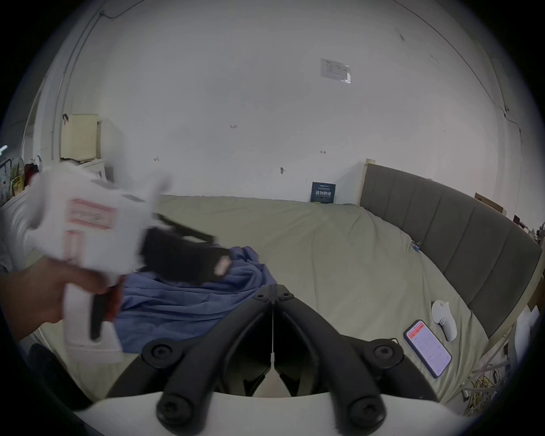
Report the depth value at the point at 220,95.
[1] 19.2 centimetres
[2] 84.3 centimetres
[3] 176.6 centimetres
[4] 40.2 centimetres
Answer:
2
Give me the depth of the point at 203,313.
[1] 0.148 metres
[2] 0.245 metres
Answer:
2
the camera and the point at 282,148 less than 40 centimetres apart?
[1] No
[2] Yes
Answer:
1
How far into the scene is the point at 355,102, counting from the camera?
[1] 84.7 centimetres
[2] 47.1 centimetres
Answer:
1
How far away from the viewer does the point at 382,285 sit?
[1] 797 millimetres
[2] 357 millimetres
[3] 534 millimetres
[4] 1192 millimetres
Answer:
2
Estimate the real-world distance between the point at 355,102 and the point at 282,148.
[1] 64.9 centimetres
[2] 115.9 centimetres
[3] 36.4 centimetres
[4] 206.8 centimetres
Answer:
1
